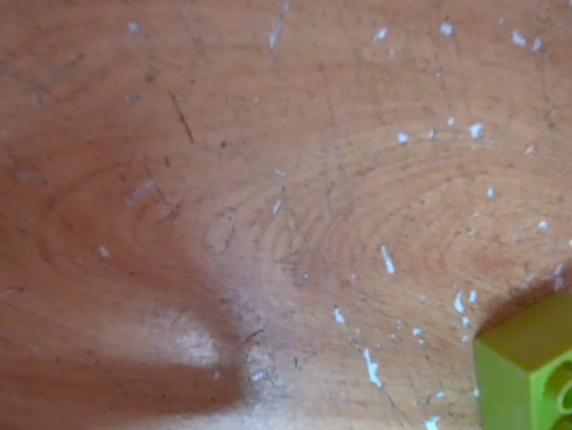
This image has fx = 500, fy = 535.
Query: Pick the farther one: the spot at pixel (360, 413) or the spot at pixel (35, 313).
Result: Between the spot at pixel (360, 413) and the spot at pixel (35, 313), the object deeper in the scene is the spot at pixel (360, 413).
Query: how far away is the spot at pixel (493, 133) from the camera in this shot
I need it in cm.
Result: Measured from the camera, the spot at pixel (493, 133) is 12.6 centimetres away.
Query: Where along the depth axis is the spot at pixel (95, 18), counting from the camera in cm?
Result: The camera is separated from the spot at pixel (95, 18) by 8.3 centimetres.
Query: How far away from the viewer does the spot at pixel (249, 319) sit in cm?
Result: Seen from the camera, the spot at pixel (249, 319) lies at a depth of 10.8 centimetres.
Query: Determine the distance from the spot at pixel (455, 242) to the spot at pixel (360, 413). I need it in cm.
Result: The direct distance between the spot at pixel (455, 242) and the spot at pixel (360, 413) works out to 4.8 centimetres.
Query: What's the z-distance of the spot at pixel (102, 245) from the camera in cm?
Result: The distance between the lens and the spot at pixel (102, 245) is 9.1 centimetres.
